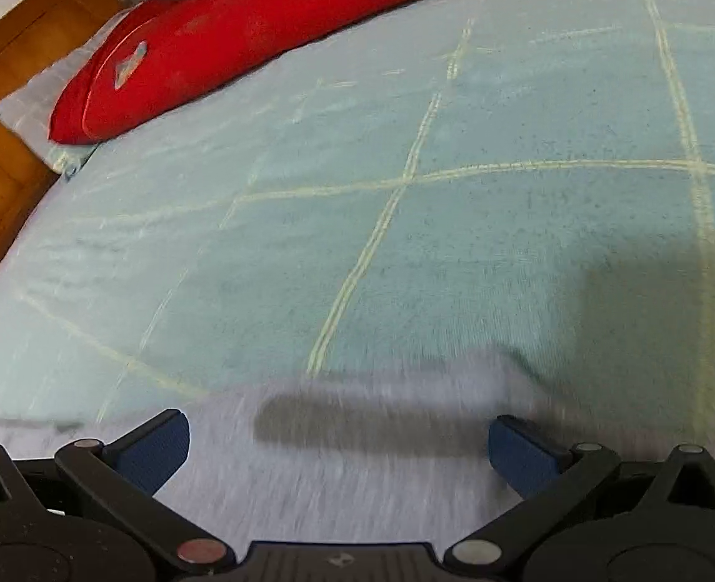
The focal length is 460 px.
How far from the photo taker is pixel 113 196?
625 mm

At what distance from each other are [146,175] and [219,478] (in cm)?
51.8

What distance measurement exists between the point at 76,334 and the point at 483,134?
39.9 cm

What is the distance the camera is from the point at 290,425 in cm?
18.3

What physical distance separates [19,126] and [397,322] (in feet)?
4.666

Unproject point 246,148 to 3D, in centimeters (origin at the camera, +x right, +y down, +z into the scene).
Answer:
(-10.7, -13.9, 43.7)

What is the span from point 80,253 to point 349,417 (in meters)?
0.540

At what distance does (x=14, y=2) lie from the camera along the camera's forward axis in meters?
1.095

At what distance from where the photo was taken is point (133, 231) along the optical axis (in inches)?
18.67

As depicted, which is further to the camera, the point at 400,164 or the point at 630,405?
the point at 400,164

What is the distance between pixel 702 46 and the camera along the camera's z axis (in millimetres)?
211

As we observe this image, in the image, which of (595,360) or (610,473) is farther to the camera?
(595,360)

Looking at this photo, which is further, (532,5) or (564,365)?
(532,5)

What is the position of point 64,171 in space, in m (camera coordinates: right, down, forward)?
(-0.783, -0.330, 1.058)

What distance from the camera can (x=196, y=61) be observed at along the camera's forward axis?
2.125 feet

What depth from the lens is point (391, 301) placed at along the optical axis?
0.719 ft

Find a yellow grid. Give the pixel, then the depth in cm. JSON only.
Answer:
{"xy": [482, 191], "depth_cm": 23.5}

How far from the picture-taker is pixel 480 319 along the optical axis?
0.612ft
